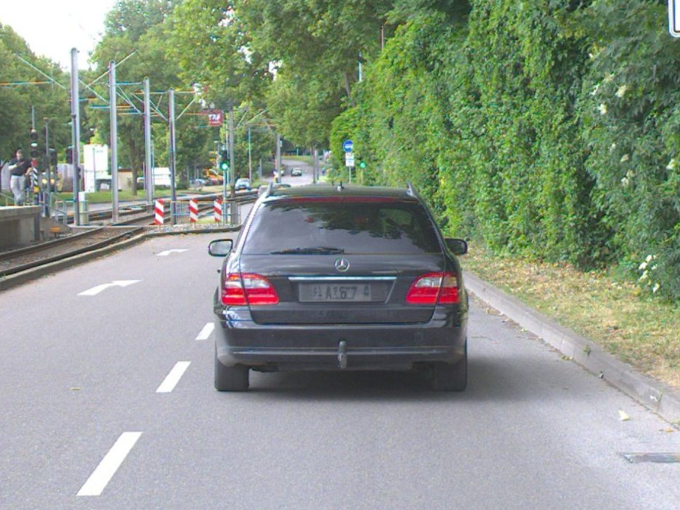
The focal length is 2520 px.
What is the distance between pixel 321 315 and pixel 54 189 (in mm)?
62248

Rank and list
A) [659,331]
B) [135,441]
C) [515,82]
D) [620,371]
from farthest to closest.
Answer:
[515,82], [659,331], [620,371], [135,441]

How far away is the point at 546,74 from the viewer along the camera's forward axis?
117 ft

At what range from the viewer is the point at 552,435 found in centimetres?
1493

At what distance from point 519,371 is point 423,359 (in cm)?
331

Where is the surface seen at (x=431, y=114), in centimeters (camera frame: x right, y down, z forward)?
(203, -310, 5593)

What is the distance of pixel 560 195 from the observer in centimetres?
3508

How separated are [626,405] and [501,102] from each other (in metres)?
24.1

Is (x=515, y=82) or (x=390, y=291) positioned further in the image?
(x=515, y=82)

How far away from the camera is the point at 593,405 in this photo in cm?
1705

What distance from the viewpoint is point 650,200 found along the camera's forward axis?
2658cm

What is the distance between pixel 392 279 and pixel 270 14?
5951 cm

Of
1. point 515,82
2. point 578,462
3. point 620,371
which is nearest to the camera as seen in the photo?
point 578,462

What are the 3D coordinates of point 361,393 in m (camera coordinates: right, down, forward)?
(0.15, 0.98, 18.03)

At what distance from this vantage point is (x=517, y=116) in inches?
1500

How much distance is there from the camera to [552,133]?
35.3m

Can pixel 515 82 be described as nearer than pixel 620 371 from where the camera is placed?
No

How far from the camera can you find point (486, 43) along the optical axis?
40857 millimetres

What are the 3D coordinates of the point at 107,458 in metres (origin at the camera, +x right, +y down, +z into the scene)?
(-1.26, 1.09, 13.70)

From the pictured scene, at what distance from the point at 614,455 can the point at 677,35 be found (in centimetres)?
1005

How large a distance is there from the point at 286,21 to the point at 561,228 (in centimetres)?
4146

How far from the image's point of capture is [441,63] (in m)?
50.6
